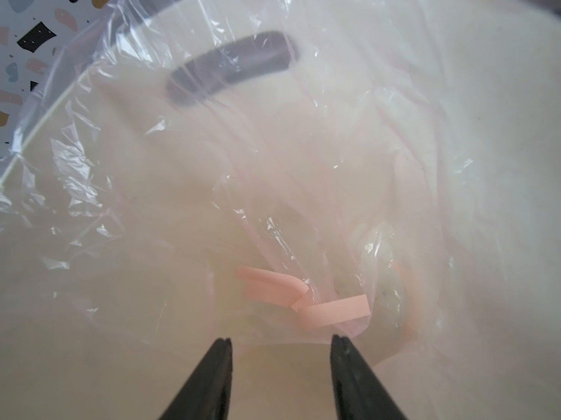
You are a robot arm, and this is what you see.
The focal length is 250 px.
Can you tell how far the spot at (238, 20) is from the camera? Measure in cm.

About 12.6 cm

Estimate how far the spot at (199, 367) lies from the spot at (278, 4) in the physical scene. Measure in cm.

About 14.2 cm

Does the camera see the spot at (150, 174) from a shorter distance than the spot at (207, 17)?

No

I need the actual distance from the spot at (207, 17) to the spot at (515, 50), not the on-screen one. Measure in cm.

About 12.8 cm

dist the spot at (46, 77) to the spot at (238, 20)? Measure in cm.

About 9.8 cm

